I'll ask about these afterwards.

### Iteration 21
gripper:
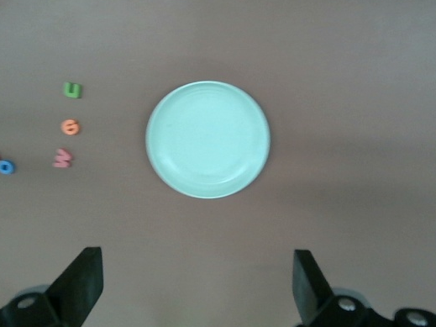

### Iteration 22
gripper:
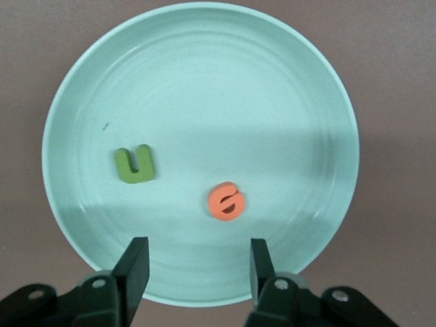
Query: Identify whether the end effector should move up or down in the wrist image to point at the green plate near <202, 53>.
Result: It's up.

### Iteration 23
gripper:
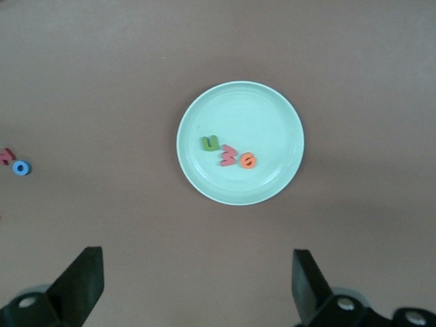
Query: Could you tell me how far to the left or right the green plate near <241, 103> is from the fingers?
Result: 0.045m right, more or less.

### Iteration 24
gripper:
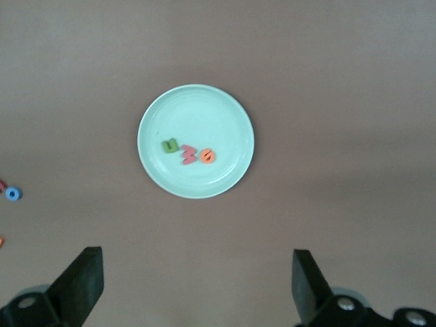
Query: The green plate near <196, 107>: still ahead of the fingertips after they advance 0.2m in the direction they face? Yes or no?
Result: yes
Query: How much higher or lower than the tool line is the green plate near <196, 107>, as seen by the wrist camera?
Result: Approximately 0.065m up.
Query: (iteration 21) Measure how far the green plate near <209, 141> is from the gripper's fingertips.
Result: That's about 0.394m.
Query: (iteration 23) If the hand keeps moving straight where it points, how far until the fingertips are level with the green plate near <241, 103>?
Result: It's 0.360m.
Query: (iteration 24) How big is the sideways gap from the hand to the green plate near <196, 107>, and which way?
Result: It comes to 0.030m left.
